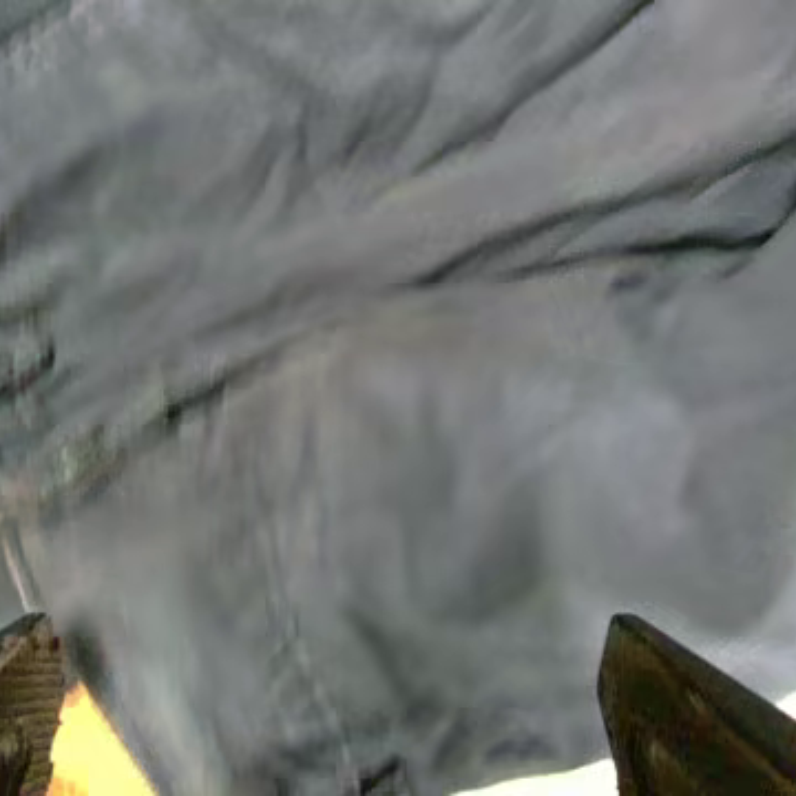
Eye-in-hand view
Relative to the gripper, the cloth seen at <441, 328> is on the right.
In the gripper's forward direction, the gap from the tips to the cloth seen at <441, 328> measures 16 cm.
